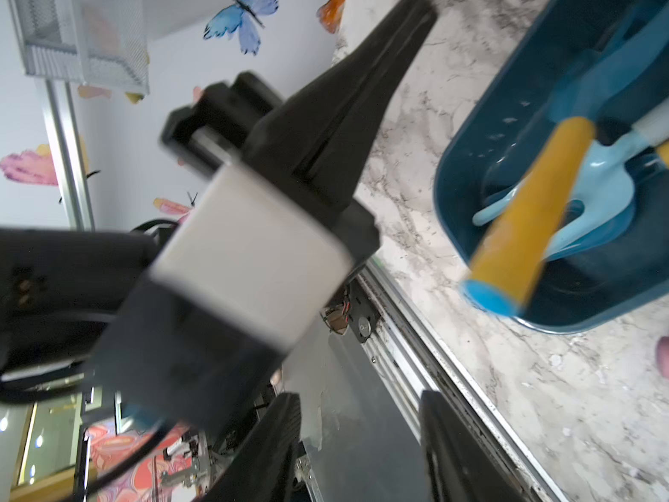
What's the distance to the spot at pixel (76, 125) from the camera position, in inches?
It's about 17.8 inches away.

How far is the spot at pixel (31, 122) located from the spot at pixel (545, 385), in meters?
The distance is about 0.739 meters.

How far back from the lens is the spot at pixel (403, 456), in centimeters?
About 42.2 centimeters.

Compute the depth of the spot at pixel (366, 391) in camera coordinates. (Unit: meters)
The depth is 0.488 meters.

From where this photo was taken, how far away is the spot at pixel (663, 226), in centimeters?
About 18.0 centimeters from the camera.

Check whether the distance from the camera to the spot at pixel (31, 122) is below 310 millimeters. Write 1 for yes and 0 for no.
0

